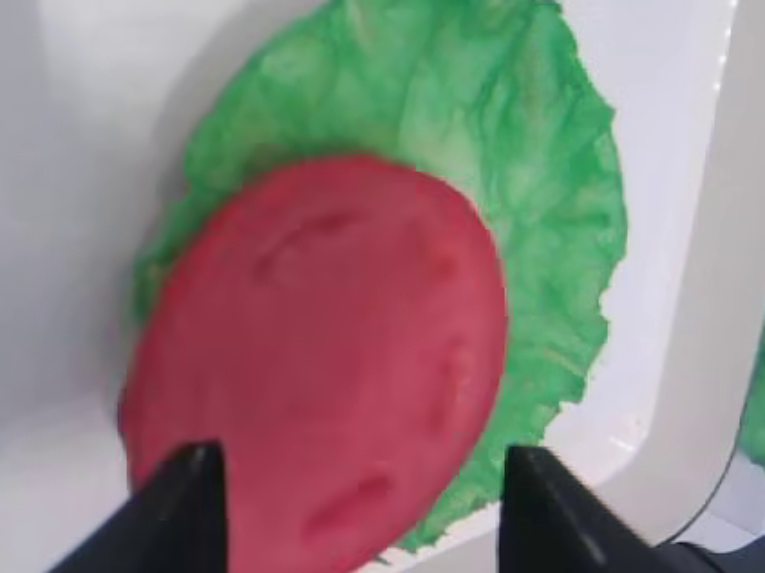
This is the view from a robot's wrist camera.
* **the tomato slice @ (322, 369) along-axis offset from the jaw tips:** 2.6 cm
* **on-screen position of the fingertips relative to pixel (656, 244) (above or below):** below
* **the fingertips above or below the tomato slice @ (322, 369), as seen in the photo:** below
